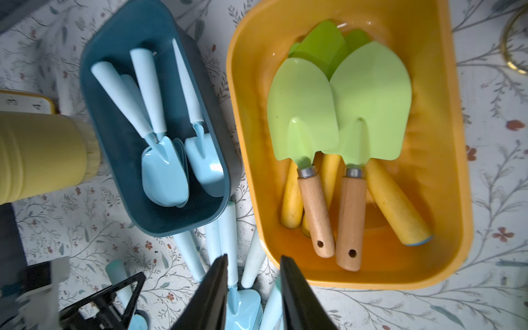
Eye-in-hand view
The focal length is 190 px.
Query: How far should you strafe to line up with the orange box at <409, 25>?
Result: Right: 5.0 in
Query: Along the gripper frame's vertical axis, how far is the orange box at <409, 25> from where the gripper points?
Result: Up: 4.5 in
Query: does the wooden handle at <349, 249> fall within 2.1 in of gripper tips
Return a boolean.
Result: False
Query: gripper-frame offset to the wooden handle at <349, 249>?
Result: Right: 3.3 in / down: 2.1 in / forward: 2.2 in
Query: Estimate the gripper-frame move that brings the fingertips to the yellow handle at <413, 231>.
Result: Right: 5.4 in / down: 1.4 in / forward: 2.2 in
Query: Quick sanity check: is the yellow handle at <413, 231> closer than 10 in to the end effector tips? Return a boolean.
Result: True
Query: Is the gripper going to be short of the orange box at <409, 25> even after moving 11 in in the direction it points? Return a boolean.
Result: False
